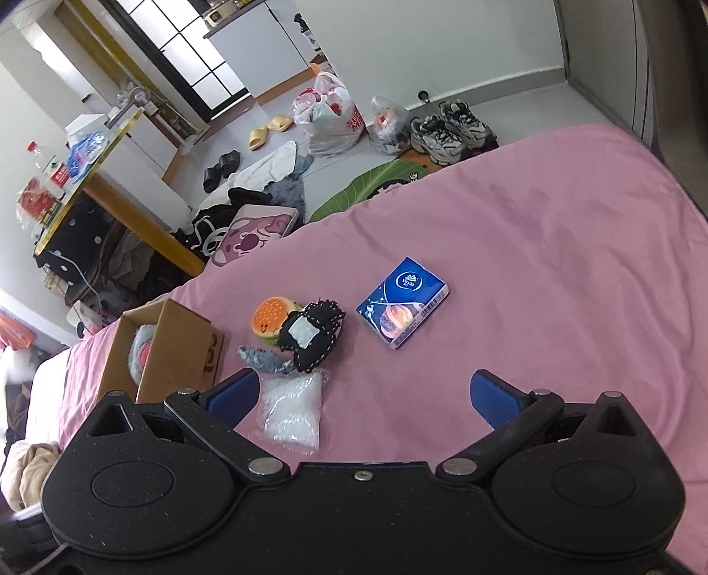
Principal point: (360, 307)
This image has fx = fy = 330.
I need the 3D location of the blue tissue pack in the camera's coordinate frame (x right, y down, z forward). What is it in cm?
(3.4, 0.9, 28.2)

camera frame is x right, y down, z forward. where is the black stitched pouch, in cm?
(-4.4, 4.1, 27.9)

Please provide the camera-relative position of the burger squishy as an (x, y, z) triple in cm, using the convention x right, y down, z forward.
(-9.6, 2.7, 33.1)

